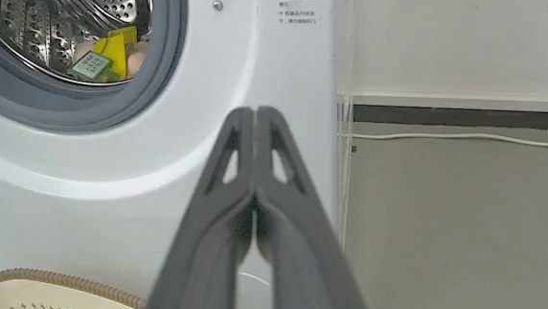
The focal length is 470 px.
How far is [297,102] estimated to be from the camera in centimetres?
40.9

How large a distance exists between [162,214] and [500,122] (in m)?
0.744

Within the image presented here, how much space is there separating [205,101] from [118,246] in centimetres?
24.6

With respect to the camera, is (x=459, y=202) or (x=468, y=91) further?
(x=468, y=91)

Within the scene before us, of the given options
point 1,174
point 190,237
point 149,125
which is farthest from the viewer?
point 1,174

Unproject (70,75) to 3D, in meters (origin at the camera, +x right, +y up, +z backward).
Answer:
(-0.270, 0.104, -0.595)

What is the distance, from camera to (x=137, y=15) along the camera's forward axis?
77.0cm

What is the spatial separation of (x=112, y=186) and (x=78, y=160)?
0.170ft

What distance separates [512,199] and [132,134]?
0.657 meters

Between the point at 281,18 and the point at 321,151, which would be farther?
the point at 321,151

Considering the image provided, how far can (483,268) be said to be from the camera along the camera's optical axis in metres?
0.732

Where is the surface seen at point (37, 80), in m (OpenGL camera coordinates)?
(-0.300, 0.093, -0.567)

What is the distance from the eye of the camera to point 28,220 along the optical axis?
59.5 centimetres

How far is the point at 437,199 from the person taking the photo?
852 mm

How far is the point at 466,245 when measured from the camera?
768 millimetres

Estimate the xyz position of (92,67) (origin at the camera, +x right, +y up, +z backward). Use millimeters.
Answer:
(-240, 114, -593)

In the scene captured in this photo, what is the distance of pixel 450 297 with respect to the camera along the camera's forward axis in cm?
70.0

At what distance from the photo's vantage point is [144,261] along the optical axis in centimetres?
58.9

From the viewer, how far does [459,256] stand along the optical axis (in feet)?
2.464

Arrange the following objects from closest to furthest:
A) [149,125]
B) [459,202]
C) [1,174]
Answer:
[149,125]
[1,174]
[459,202]

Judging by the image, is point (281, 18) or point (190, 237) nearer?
point (190, 237)

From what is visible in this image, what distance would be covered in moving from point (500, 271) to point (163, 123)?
546 millimetres

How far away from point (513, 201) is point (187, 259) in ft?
2.849
